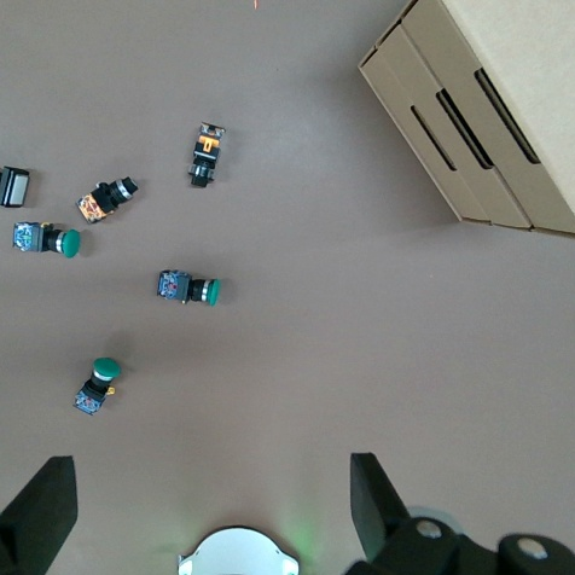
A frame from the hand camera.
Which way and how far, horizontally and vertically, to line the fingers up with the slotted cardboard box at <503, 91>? Move 209 millimeters to the right and 189 millimeters up.
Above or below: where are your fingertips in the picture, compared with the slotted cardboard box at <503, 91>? The fingertips appear below the slotted cardboard box at <503, 91> in the picture.
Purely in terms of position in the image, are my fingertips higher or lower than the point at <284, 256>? The fingertips are lower in the image.
